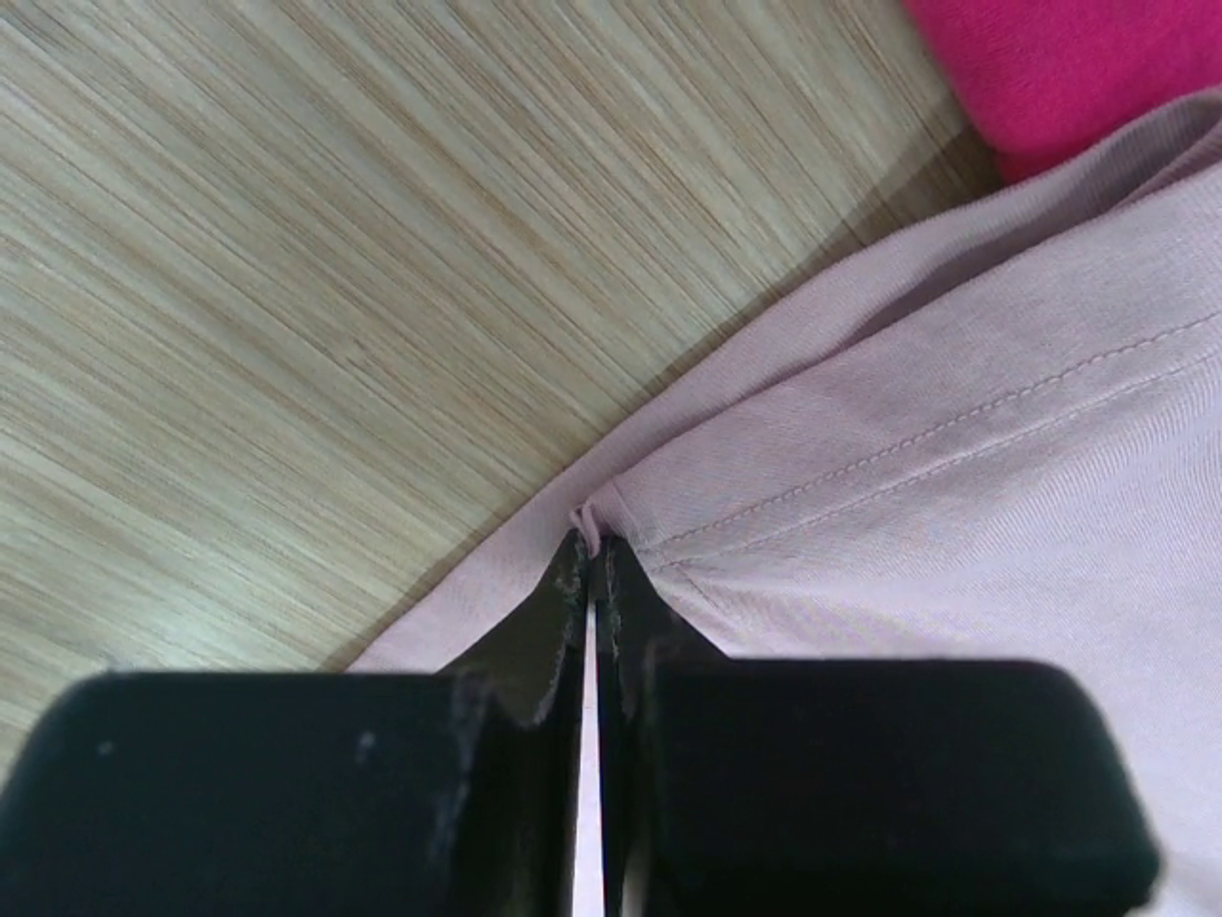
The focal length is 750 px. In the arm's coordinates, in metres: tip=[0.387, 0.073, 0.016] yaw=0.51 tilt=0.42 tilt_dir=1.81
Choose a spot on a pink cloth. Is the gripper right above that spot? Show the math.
Pink cloth: at (951, 453)
Spot straight below the gripper: (593, 541)
Offset right in the image ≈ 0.063 m
Offset up in the image ≈ 0.024 m
Image right, in the arm's axes = (cos(yaw), sin(yaw)) = (cos(0.51), sin(0.51)) = (0.873, 0.488)
Image up, in the arm's axes = (-sin(yaw), cos(yaw)) = (-0.488, 0.873)
Move = offset right × image right + offset up × image up = 0.063 × (0.873, 0.488) + 0.024 × (-0.488, 0.873) = (0.043, 0.052) m
Goal = tip + move = (0.387, 0.073) + (0.043, 0.052) = (0.430, 0.125) m
Length of the move = √(0.043² + 0.052²) = 0.067 m
Lined up (within 0.02 m)? 0.067 ≥ 0.02, so no
